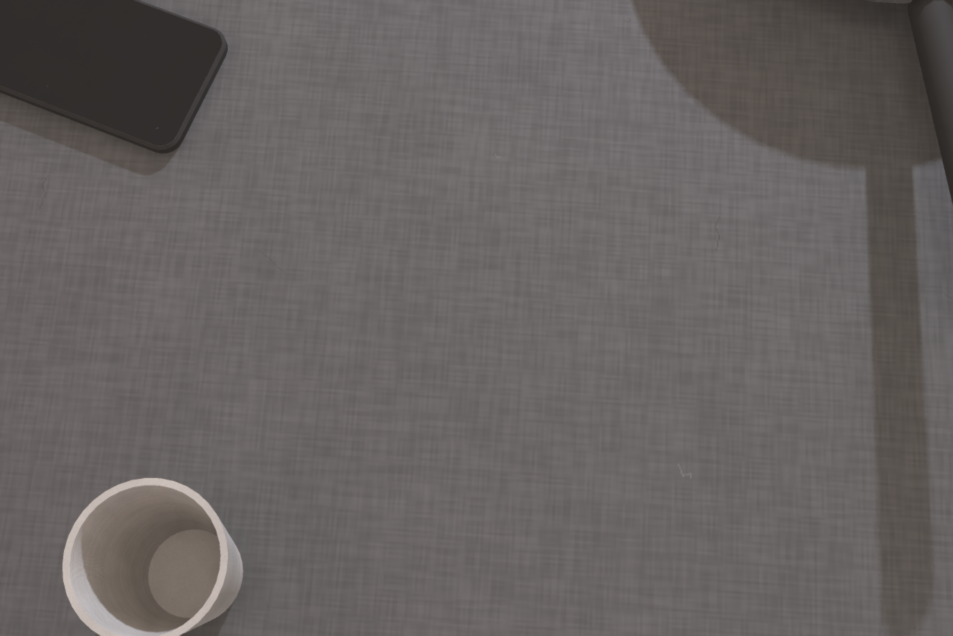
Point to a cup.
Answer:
[150,561]

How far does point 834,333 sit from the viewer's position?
0.615 meters

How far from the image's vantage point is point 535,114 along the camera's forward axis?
0.648 m

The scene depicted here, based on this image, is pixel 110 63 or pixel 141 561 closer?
pixel 141 561

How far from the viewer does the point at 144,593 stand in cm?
56.7

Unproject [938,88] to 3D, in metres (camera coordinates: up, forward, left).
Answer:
(0.114, 0.597, -0.229)

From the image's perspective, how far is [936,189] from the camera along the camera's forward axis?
0.636 meters

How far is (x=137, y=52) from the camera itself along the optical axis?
0.648 m

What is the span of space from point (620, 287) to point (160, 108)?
261 mm

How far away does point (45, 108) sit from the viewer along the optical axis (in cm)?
64.3

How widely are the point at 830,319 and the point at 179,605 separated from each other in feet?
1.161

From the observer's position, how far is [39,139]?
2.110 feet

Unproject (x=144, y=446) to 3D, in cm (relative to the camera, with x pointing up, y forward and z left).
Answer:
(-6.4, 59.9, 16.5)

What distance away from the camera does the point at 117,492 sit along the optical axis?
1.654ft

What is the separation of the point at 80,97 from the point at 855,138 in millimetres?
414

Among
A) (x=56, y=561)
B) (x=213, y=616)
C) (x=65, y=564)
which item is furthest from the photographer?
(x=56, y=561)

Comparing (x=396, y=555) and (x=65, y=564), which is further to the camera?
(x=396, y=555)

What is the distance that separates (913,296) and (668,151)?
147 millimetres
